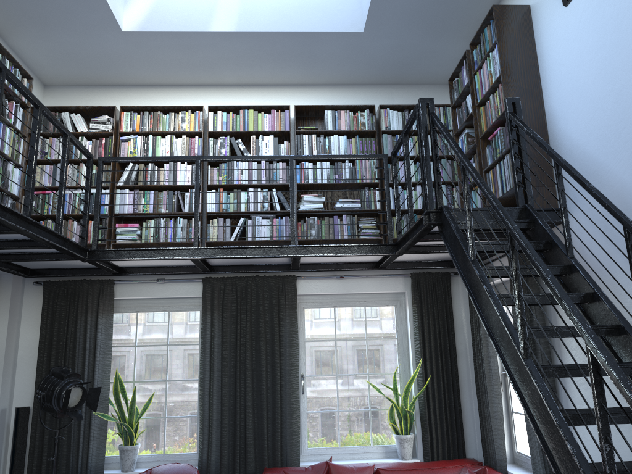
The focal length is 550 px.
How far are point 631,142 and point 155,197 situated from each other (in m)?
4.14

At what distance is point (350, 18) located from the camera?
5.16 m

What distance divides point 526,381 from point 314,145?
371 cm

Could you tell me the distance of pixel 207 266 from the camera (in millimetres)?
5444

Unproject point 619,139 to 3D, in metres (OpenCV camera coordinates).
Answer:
(1.71, -0.43, 3.09)

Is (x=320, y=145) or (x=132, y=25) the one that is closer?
(x=132, y=25)

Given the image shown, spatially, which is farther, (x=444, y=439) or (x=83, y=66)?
(x=83, y=66)

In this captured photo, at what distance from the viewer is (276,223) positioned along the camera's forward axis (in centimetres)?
544

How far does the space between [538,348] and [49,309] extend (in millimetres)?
4380

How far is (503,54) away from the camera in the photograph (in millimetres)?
4053

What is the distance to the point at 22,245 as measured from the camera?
13.4ft

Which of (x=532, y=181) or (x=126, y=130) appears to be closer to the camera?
(x=532, y=181)

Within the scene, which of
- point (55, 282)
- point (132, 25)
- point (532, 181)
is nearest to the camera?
point (532, 181)

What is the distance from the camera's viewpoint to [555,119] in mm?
3817

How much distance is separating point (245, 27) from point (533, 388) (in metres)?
4.03

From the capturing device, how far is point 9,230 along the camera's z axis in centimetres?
354

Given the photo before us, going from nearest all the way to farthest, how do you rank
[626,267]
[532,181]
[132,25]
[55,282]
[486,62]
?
[626,267] → [532,181] → [486,62] → [132,25] → [55,282]

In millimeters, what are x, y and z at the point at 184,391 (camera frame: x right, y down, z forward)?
(-1295, 1743, 5400)

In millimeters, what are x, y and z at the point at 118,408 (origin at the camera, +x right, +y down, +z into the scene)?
(-1833, 1796, 5067)

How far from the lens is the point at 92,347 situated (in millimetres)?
5187

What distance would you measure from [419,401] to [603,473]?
3.63 meters

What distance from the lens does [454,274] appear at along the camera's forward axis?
220 inches

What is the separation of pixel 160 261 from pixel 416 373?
2.63 m
